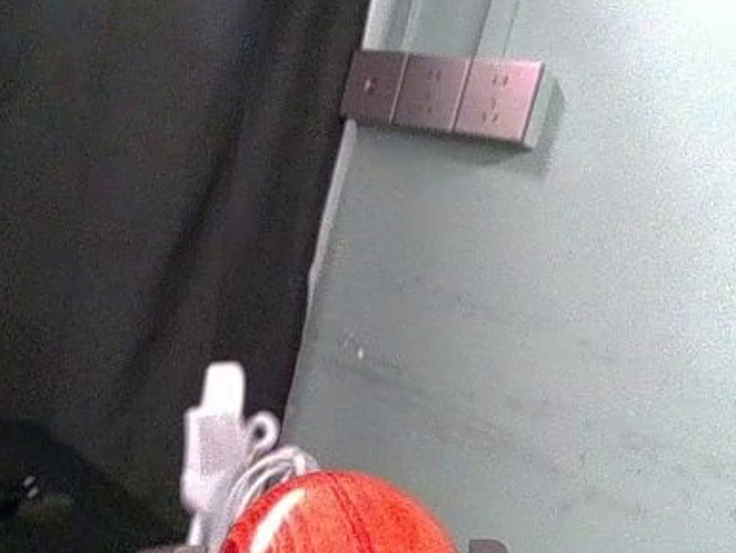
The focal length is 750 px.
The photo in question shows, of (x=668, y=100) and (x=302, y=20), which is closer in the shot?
(x=668, y=100)

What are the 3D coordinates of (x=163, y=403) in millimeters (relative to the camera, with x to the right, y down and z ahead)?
(-266, 164, 948)

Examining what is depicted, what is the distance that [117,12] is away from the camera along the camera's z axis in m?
0.79

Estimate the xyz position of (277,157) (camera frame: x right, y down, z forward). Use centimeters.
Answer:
(-11.5, -15.0, 94.5)

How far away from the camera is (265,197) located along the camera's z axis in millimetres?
947

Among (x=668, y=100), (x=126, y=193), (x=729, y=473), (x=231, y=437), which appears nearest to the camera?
(x=231, y=437)

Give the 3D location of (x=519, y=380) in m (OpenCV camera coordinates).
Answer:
(0.165, 0.115, 0.847)

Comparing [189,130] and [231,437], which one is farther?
[189,130]

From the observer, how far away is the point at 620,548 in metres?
0.77

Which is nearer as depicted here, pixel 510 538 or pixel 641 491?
pixel 641 491

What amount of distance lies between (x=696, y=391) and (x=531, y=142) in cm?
30.6

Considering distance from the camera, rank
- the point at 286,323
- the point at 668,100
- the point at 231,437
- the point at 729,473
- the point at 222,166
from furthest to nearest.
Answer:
the point at 286,323
the point at 222,166
the point at 668,100
the point at 729,473
the point at 231,437

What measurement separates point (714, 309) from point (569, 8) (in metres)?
0.35

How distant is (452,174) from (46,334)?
513 mm

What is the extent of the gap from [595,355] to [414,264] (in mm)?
242

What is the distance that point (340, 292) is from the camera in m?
0.99

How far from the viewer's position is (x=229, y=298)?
37.54 inches

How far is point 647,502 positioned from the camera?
2.505ft

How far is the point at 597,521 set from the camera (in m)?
0.79

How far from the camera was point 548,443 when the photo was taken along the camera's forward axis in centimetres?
82.4

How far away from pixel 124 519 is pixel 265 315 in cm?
33.4

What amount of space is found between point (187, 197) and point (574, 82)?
0.46 m

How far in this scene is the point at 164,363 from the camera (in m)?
0.94
